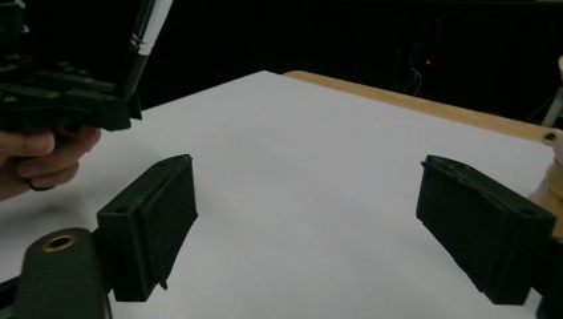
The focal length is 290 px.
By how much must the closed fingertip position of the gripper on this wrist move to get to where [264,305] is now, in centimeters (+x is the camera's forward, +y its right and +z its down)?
(8.1, -2.0, 9.1)

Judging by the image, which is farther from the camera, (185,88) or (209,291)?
(185,88)

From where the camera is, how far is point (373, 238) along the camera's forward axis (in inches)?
9.15

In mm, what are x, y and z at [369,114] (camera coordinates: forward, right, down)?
(422, 130, -65)

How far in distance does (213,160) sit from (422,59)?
1.88 meters

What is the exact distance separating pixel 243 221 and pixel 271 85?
0.36 meters

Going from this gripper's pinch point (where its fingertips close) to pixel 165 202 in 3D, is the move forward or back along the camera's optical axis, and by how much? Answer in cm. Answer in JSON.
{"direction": "back", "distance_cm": 3.7}

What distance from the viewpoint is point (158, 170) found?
0.08 metres

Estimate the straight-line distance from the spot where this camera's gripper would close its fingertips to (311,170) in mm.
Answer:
206

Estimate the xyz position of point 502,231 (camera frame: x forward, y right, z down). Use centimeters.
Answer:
(6.7, 5.2, 1.7)

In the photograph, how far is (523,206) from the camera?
0.217 ft

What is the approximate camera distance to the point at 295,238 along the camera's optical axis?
23.9 centimetres

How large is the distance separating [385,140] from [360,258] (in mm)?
187

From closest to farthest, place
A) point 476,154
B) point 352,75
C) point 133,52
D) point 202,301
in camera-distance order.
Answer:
1. point 133,52
2. point 202,301
3. point 476,154
4. point 352,75

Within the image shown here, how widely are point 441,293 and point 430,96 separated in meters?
1.95

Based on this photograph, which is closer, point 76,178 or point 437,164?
point 437,164

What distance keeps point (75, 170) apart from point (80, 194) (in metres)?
0.07

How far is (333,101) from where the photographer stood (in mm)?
472

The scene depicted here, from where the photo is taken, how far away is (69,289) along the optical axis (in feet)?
0.15

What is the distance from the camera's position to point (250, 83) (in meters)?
0.58

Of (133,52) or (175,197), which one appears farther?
(133,52)

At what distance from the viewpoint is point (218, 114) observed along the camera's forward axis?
1.504 ft

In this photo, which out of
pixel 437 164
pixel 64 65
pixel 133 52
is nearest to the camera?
pixel 437 164

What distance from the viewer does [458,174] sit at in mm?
84

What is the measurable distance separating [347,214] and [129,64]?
0.20 meters

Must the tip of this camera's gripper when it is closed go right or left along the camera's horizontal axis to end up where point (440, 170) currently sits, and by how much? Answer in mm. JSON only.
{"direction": "right", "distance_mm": 40}

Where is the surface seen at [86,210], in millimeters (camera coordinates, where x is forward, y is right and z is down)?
(286, -194, 51)
